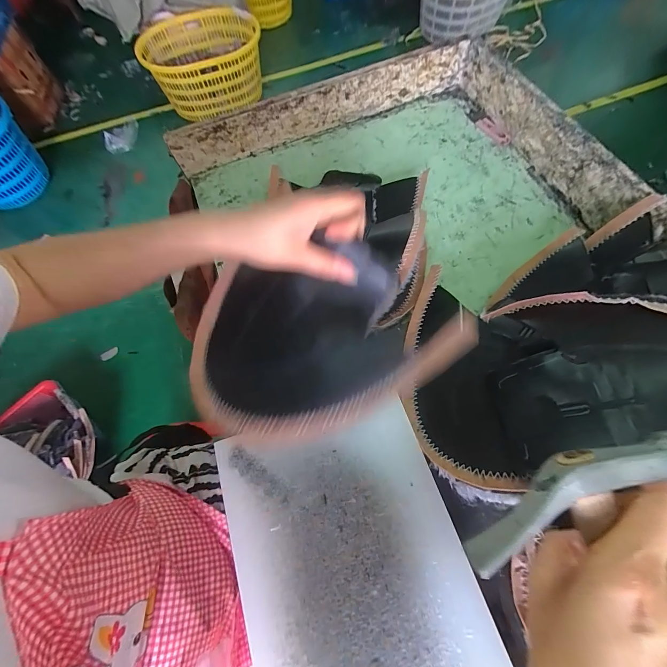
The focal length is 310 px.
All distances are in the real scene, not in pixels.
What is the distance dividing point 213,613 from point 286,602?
0.506 feet

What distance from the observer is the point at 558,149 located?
44.8 cm

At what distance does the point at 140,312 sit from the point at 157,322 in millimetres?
87

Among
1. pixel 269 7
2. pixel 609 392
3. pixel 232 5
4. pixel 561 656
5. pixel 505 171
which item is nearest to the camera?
pixel 561 656

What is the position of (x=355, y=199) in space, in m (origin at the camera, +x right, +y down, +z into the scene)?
(0.019, -0.115, 0.265)

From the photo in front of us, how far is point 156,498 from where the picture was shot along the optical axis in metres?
0.39

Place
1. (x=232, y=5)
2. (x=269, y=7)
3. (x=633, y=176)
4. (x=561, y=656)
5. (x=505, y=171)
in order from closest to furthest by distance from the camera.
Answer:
(x=561, y=656) < (x=633, y=176) < (x=505, y=171) < (x=232, y=5) < (x=269, y=7)

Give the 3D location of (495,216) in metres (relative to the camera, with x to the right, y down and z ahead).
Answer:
(0.244, -0.177, 0.467)

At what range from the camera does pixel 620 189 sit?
0.39 meters

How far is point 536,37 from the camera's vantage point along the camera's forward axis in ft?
6.31

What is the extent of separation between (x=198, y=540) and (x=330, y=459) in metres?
0.22

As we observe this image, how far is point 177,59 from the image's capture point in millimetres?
1697

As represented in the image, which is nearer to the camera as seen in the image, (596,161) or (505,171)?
(596,161)

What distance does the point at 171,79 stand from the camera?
1.52m

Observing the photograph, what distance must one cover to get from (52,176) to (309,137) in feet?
6.05

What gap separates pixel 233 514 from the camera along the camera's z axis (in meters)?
0.29

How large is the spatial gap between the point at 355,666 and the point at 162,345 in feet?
4.08

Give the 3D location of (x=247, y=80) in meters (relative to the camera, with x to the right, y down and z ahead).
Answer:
(-0.468, -1.372, 1.674)

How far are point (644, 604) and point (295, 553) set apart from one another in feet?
0.78

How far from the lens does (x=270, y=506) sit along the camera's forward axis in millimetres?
295

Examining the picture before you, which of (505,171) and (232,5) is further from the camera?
(232,5)

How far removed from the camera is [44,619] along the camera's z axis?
203 millimetres

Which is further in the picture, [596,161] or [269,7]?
[269,7]
